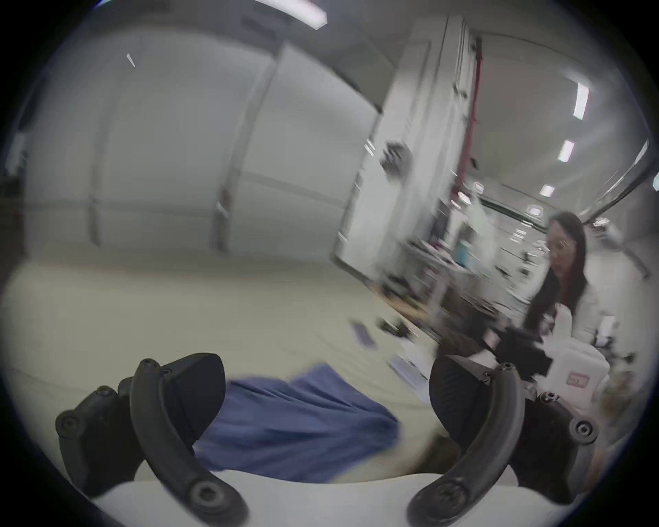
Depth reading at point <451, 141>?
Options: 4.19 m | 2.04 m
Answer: 2.04 m
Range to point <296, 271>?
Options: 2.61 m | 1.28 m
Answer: 1.28 m
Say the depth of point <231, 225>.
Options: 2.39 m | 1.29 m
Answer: 1.29 m
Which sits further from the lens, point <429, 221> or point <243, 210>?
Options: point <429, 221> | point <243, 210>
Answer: point <429, 221>
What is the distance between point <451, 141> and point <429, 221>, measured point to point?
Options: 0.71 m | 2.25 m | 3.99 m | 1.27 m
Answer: 1.27 m
